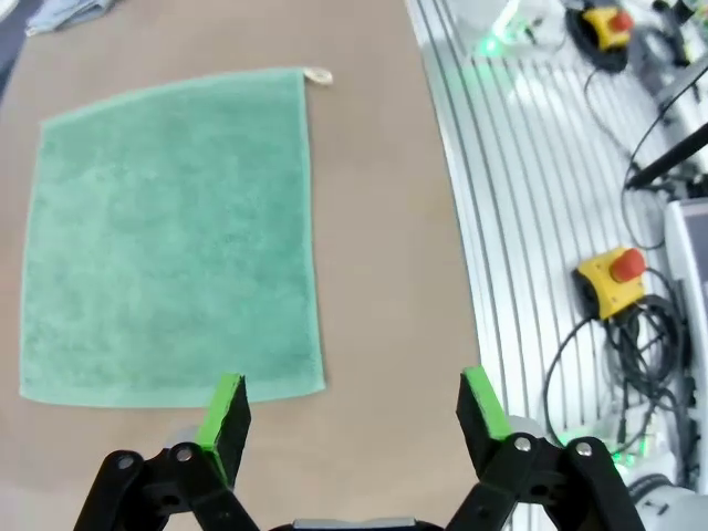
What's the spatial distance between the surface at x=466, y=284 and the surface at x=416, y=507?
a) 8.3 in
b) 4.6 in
a
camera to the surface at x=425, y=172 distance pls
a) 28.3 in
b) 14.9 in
b
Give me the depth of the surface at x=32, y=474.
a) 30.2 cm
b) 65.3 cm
a
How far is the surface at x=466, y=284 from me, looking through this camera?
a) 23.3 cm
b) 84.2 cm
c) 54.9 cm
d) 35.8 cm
d
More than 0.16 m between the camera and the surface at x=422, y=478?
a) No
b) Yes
b
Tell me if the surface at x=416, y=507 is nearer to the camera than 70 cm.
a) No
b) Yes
b
